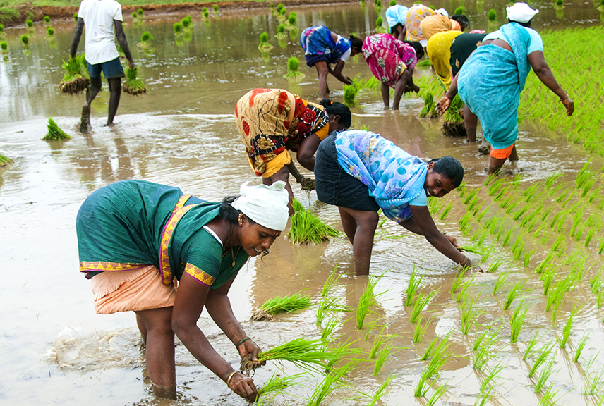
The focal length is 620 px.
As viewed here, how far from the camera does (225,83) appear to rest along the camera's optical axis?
31.9 feet

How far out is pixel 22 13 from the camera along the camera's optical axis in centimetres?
2446

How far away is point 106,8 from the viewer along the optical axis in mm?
6800

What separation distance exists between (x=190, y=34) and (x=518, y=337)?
16.0 m

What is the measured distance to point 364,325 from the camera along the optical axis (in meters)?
3.16

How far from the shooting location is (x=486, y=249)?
3.87 meters

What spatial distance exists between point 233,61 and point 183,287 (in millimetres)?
10090

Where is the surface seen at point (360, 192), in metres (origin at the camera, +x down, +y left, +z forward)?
(-0.06, -0.34, 3.56)

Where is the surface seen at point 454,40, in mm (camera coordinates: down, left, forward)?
(-1679, -1578, 6369)

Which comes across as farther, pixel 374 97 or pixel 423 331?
pixel 374 97

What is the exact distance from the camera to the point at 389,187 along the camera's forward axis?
3435 mm

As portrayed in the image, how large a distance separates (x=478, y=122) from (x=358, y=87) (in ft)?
6.45

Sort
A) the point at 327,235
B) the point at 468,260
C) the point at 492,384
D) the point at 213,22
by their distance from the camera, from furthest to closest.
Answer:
the point at 213,22 > the point at 327,235 > the point at 468,260 > the point at 492,384

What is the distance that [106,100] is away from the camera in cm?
923

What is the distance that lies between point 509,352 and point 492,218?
1.57 metres

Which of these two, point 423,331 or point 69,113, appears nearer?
point 423,331

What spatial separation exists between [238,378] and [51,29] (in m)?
19.6

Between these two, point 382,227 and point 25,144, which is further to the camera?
point 25,144

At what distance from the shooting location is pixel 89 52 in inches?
270

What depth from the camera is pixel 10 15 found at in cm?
2328

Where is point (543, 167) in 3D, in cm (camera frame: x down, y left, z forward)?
(-31, -212, 540)

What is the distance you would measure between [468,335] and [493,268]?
0.70 m

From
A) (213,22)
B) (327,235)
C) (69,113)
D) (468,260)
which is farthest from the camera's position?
(213,22)
